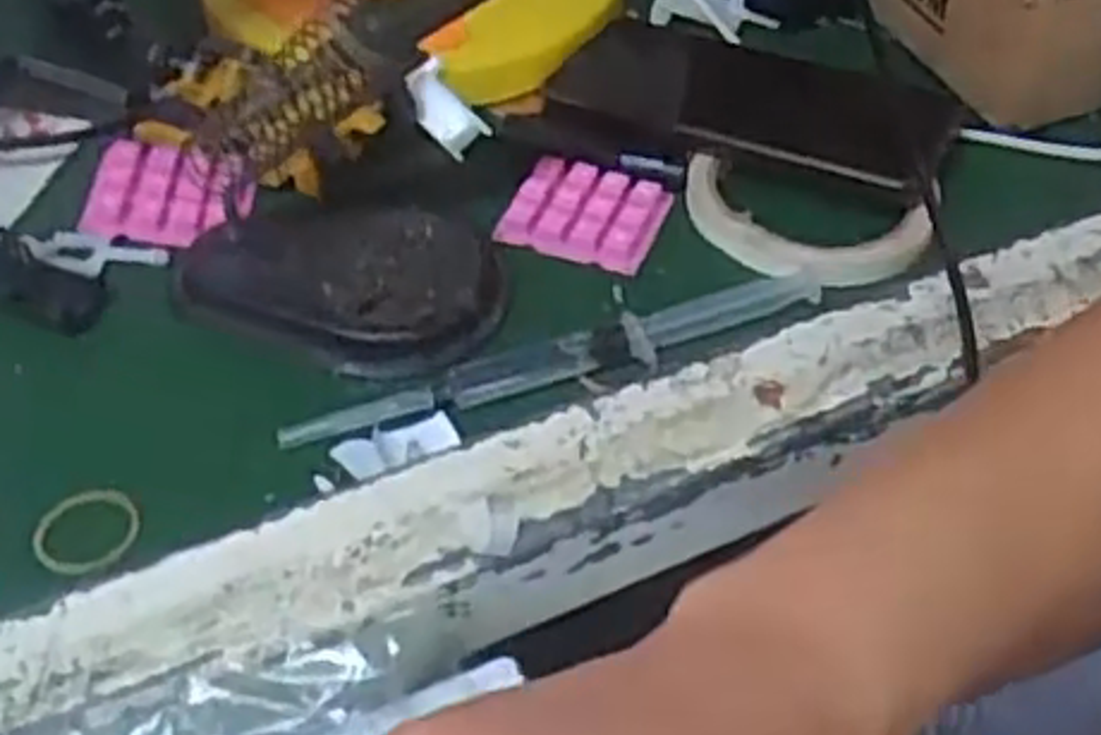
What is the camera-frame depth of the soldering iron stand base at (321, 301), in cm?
48.2
